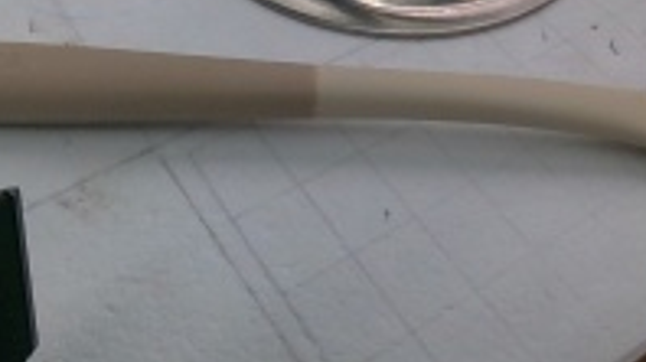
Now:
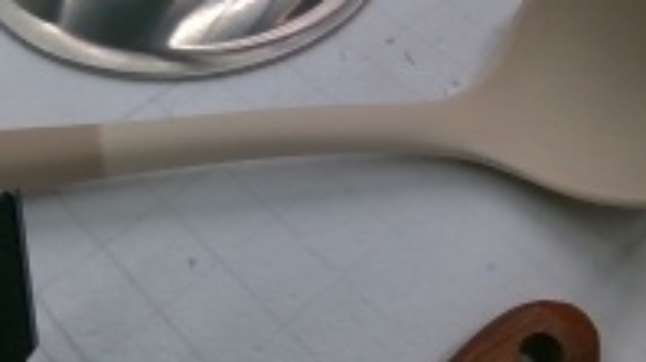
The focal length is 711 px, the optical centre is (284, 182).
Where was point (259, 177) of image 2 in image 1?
[456, 142]
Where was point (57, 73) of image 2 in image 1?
[259, 14]
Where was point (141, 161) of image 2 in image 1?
[352, 106]
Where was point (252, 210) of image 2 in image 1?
[448, 172]
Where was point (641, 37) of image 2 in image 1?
out of view
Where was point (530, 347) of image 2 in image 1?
out of view
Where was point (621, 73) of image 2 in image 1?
out of view
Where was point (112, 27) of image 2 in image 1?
out of view
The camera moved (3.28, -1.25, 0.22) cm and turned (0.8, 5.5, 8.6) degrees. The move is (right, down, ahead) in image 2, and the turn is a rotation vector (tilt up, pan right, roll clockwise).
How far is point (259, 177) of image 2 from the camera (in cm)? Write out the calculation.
Match in image 1: (456, 142)
Lens distortion: small
Corrected for the turn = (456, 142) rotated by (-0.8, -5.5, -8.6) degrees = (378, 133)
Shift in x = 378 - 259 = 119 px
Pixels from centre = 378 - 284 = 94 px
Depth = (focal length * move right - pixels from centre * move ahead) / shift = (711 * 3.28 - 94 * 0.22) / 119 = (2332.08 - 20.68) / 119 = 2311.4 / 119 = 19.4 cm
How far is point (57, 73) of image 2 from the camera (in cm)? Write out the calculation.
Match in image 1: (259, 14)
Lens distortion: small
Corrected for the turn = (259, 14) rotated by (-0.8, -5.5, -8.6) degrees = (166, 34)
Shift in x = 166 - 57 = 109 px
Pixels from centre = 166 - 284 = -118 px
Depth = (focal length * move right - pixels from centre * move ahead) / shift = (711 * 3.28 - (-118) * 0.22) / 109 = (2332.08 - (-25.96)) / 109 = 2358.04 / 109 = 21.6 cm
